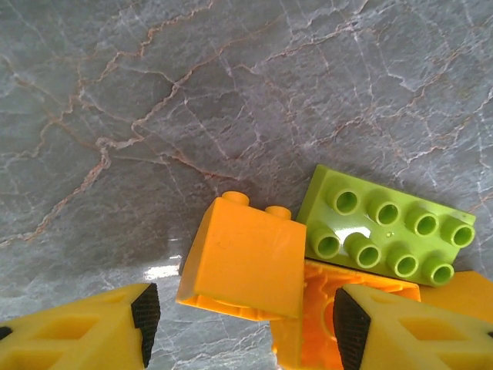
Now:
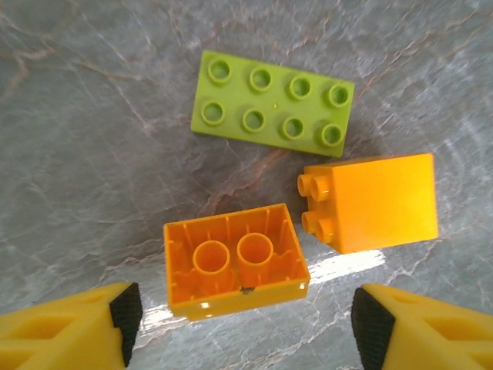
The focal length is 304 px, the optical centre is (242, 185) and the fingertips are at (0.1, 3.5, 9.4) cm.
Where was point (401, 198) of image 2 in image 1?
out of view
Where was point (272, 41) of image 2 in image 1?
[396, 146]
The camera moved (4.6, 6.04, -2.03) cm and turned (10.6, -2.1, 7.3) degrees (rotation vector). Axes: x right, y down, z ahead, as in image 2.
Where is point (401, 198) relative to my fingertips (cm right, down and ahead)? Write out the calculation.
Same point in image 1: out of view, so can't triangulate
Depth by eye ≈ 10.8 cm
Right of the camera = (x − centre x) × depth / focal length = (401 − 242) × 10.8 / 304 = 5.6 cm
Down from the camera = (y − centre y) × depth / focal length = (198 − 185) × 10.8 / 304 = 0.5 cm
Offset = (right, down, depth) − fingertips = (5.6, 0.5, 10.8) − (0.1, 3.5, 9.4) = (5.5, -3.0, 1.4) cm
Between the fingers? no
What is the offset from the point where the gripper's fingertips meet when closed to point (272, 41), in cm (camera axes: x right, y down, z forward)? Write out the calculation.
Same point in image 1: (396, 146)
Lens distortion: small
Corrected for the turn = (396, 146) rotated by (-10.6, 2.1, -7.3) degrees = (406, 182)
Parallax in y = 182 − 41 = 141 px
Pixels from centre = 182 − 185 = -3 px
Depth = (focal length × move down − pixels from centre × move ahead) / parallax = (304 × 6.04 − (-3) × (-2.03)) / 141 = (1836.16 − 6.09) / 141 = 1830.07 / 141 = 13.0 cm
Right of the camera = (x − centre x) × depth / focal length = (272 − 242) × 13.0 / 304 = 1.3 cm
Down from the camera = (y − centre y) × depth / focal length = (41 − 185) × 13.0 / 304 = -6.2 cm
Offset = (right, down, depth) − fingertips = (1.3, -6.2, 13.0) − (0.1, 3.5, 9.4) = (1.2, -9.7, 3.6) cm
Between the fingers? no
